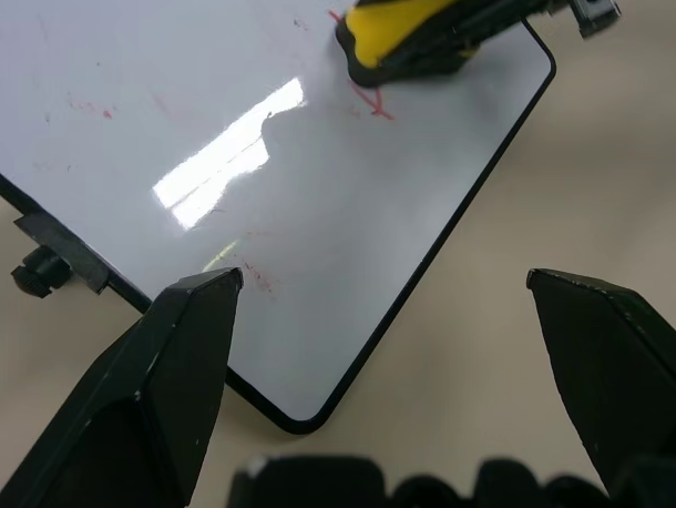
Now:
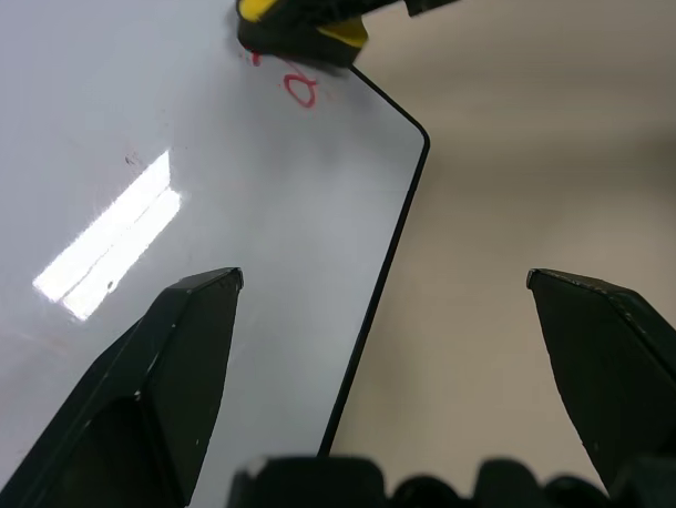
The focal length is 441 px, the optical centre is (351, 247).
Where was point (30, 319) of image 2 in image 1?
[203, 126]
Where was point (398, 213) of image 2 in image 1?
[511, 130]
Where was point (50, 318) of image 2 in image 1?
[217, 130]
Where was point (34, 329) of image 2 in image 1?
[205, 135]
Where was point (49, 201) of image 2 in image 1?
[228, 40]
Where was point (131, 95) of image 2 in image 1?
out of view
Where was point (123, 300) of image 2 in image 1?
[270, 132]
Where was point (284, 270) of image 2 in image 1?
[399, 148]
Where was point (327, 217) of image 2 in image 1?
[445, 115]
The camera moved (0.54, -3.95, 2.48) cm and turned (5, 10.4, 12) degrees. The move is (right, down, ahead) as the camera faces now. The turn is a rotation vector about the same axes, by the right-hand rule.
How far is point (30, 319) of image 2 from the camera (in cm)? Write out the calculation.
In image 1: (203, 126)
Lens distortion: small
Corrected for the turn = (203, 126) rotated by (-5, -10.4, -12) degrees = (91, 202)
Parallax in y = 202 − 319 = -117 px
Pixels from centre = 202 − 247 = -45 px
Depth = (focal length × move down − pixels from centre × move ahead) / parallax = (441 × (-3.95) − (-45) × 2.48) / (-117) = (-1741.95 − (-111.6)) / (-117) = -1630.35 / (-117) = 13.9 cm
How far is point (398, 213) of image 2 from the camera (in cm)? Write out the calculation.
In image 1: (511, 130)
Lens distortion: small
Corrected for the turn = (511, 130) rotated by (-5, -10.4, -12) degrees = (402, 154)
Parallax in y = 154 − 213 = -59 px
Pixels from centre = 154 − 247 = -93 px
Depth = (focal length × move down − pixels from centre × move ahead) / parallax = (441 × (-3.95) − (-93) × 2.48) / (-59) = (-1741.95 − (-230.64)) / (-59) = -1511.31 / (-59) = 25.6 cm
